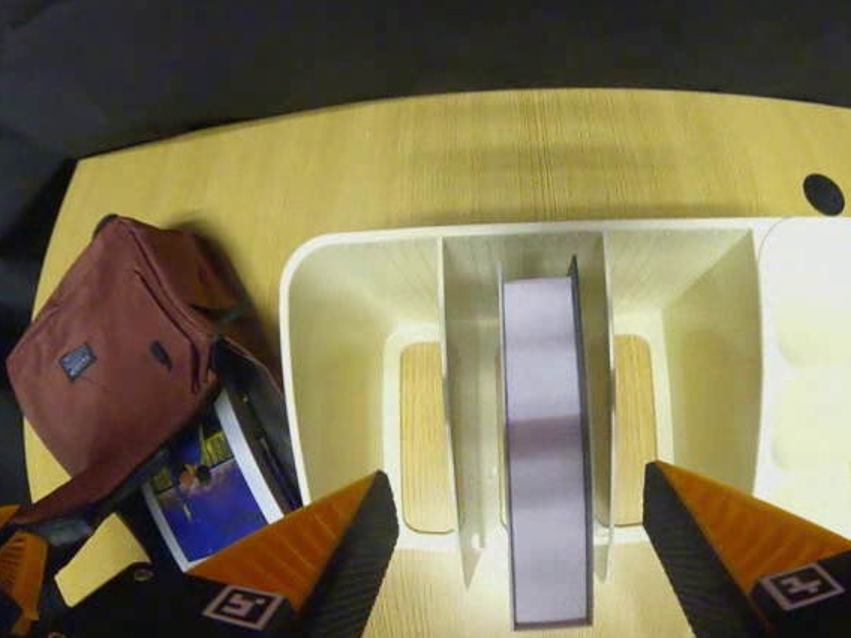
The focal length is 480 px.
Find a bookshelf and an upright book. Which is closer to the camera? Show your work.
Bookshelf: pixel (328, 289), depth: about 27.2 cm
Upright book: pixel (547, 439), depth: about 15.5 cm
Compare the depths: 15.5 < 27.2
Closer to the camera: upright book
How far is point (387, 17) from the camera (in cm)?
29.1
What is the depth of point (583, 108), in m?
0.451
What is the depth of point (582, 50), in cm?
35.7
